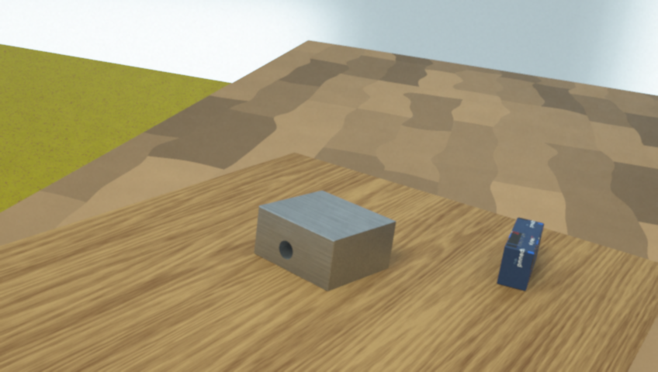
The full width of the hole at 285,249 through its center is 0.011 meters.
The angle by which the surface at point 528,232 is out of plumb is 90°.
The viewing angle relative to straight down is 71°.
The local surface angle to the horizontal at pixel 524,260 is 90°.
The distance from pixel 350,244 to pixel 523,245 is 0.110 meters.
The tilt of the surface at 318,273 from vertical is 0°.
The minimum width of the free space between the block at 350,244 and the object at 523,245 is 0.066 meters.
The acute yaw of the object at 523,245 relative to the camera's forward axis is 18°.
